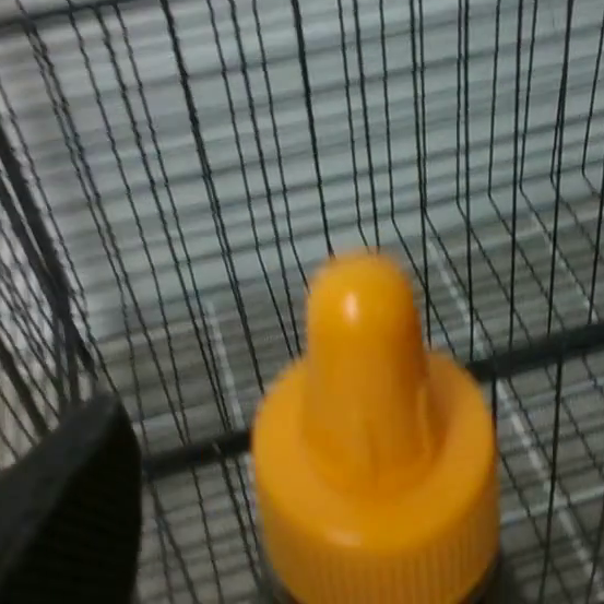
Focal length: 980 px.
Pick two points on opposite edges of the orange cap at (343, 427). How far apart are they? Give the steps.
Actual size ≈ 3.1 cm
Edges: (252, 427), (495, 427)
Size in the image = 495 - 252 = 243 px
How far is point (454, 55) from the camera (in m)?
0.35
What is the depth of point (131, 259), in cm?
36.0
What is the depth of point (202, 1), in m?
0.30
